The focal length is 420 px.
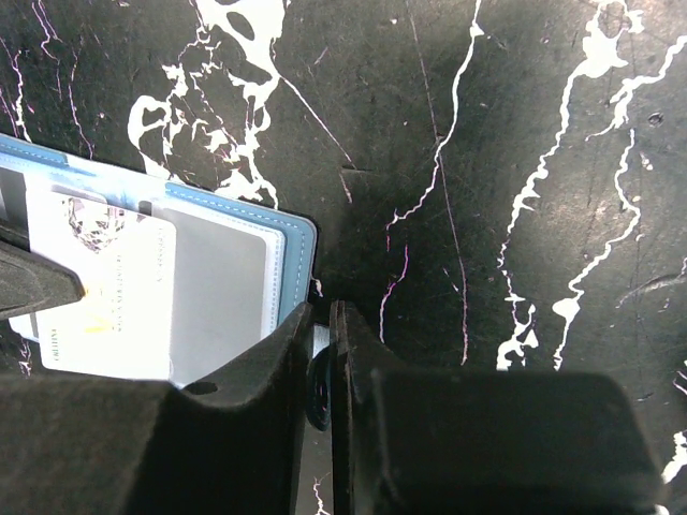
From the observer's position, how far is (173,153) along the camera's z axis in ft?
0.475

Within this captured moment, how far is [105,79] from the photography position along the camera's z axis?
140mm

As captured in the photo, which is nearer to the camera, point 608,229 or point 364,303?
point 608,229

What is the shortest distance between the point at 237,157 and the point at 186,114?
0.022m

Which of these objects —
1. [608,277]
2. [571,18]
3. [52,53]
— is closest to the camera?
[571,18]

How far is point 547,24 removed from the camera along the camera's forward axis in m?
0.098

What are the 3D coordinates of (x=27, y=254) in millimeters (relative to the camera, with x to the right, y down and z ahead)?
(-119, -3, 157)

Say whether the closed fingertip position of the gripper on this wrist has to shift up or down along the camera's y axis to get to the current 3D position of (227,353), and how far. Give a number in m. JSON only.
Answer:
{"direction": "down", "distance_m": 0.021}

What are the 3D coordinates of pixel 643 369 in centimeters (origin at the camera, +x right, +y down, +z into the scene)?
(9.1, 3.3, 12.7)

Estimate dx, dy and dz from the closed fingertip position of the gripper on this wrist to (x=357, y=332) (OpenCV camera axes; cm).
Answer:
(1.2, 0.2, -3.7)

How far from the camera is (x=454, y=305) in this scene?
137 mm

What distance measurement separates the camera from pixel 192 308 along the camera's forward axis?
167mm

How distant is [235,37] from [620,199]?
0.377 ft

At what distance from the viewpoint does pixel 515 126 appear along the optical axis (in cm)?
10.9

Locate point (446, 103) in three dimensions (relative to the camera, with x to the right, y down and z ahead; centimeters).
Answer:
(2.7, -4.2, 11.2)

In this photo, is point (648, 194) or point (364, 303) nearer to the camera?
point (648, 194)

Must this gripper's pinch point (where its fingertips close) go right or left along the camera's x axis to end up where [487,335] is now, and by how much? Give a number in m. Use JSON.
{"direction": "right", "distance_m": 0.055}

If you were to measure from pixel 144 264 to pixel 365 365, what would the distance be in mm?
111

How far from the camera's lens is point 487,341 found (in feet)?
0.458

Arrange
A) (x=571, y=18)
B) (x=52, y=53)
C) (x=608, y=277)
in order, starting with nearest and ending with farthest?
(x=571, y=18), (x=608, y=277), (x=52, y=53)

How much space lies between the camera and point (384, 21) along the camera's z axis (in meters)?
0.108

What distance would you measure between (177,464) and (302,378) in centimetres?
8.3

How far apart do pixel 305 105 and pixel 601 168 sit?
8.2cm

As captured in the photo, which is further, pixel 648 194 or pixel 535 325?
pixel 535 325

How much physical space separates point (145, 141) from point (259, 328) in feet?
0.258

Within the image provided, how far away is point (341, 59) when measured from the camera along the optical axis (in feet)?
0.377

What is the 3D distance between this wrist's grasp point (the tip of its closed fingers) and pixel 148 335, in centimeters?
8.0
